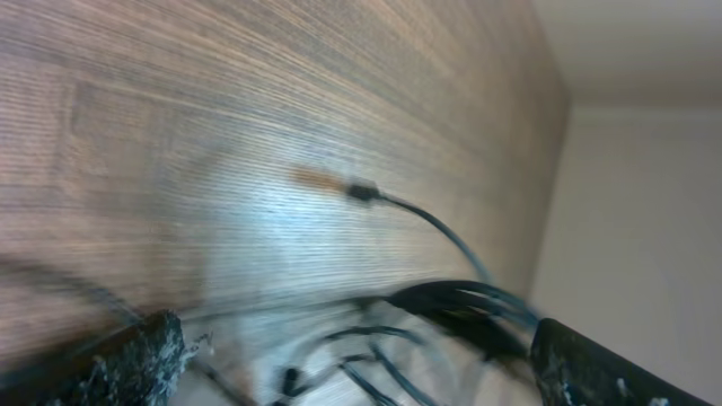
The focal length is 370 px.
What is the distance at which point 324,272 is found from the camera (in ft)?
0.862

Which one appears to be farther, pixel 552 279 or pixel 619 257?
pixel 552 279

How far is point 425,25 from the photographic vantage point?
1.013 ft

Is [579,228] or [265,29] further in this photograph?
[579,228]

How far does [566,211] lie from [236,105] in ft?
2.789

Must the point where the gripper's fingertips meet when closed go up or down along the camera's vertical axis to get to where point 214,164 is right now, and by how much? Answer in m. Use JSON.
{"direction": "up", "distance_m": 0.054}

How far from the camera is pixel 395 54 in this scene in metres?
0.282

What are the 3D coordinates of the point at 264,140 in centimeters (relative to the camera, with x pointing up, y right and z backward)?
(3.5, -5.4, -20.3)

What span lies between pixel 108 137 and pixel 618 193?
3.018 feet

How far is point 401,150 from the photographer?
312 millimetres

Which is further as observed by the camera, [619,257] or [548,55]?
[619,257]

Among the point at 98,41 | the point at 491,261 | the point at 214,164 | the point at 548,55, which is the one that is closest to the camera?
the point at 98,41

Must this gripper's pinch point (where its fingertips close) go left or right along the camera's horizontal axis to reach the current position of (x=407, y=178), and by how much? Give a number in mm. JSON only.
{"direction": "right", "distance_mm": 42}

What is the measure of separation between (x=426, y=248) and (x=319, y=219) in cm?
17.0

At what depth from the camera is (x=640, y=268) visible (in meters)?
0.750

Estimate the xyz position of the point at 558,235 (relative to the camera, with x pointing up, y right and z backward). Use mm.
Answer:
(-72, 457, -845)

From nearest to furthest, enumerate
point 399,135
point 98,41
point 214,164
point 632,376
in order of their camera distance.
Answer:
1. point 632,376
2. point 98,41
3. point 214,164
4. point 399,135

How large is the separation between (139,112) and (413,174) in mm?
232

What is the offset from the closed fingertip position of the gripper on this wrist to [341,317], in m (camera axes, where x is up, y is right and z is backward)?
(-0.056, -0.015, -0.193)

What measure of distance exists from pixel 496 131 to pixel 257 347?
1.320 feet

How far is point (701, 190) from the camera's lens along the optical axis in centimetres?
71.2

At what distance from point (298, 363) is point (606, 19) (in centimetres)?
59.5

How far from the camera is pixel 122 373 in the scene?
0.073 meters

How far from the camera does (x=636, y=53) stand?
0.577 metres

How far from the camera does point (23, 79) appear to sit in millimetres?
123

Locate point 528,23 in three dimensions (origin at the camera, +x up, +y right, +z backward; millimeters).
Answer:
(254, 233, -508)

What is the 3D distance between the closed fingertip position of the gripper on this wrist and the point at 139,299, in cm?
12.3
